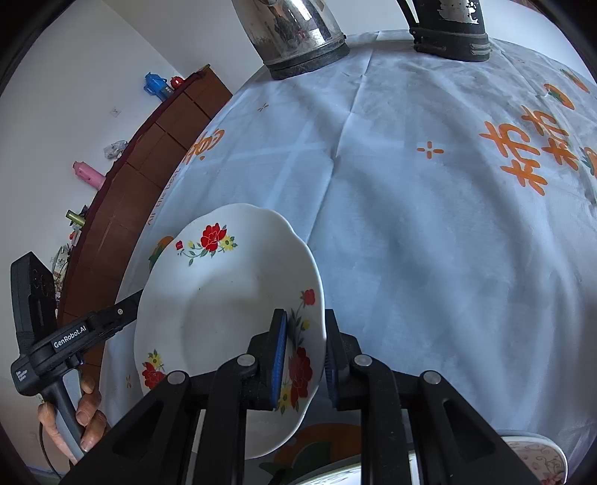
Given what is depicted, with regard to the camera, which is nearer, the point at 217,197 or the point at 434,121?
the point at 434,121

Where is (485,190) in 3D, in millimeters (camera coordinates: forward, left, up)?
(111, -122, 44)

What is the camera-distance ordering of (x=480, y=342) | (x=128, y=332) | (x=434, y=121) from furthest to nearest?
1. (x=128, y=332)
2. (x=434, y=121)
3. (x=480, y=342)

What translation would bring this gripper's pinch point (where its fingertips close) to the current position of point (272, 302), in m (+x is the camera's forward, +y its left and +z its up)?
(0.014, 0.019, 0.007)

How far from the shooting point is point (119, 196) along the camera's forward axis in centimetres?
124.1

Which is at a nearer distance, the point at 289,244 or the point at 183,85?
the point at 289,244

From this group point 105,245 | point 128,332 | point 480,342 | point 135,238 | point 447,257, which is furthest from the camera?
point 135,238

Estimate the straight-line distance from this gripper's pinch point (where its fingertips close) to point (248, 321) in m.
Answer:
0.042

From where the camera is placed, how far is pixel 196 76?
1.438m

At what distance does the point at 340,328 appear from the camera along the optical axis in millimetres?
124

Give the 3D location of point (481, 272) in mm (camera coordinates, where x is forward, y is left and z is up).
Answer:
(98, -101, -9)

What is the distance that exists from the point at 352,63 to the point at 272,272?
33.5 centimetres

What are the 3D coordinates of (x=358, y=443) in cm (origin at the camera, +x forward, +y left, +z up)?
(9.2, -3.1, -10.2)

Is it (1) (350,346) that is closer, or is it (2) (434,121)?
(1) (350,346)

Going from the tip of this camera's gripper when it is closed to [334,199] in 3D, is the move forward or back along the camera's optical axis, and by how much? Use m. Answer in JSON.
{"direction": "forward", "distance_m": 0.031}

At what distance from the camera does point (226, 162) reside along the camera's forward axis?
0.827 feet

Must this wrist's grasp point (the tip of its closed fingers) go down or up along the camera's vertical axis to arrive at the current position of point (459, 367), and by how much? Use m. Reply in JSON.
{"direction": "down", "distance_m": 0.020}

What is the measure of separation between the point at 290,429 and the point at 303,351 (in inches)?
1.57

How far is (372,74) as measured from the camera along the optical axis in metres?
0.214

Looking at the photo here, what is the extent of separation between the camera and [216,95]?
1704mm

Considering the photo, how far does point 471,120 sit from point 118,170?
1.895 metres

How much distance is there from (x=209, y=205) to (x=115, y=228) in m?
1.640

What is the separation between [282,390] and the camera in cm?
10.4

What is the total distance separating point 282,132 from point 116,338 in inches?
13.77

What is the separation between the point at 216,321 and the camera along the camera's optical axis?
0.161 meters

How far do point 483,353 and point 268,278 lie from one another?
0.456 feet

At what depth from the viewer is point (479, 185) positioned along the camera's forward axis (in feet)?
0.373
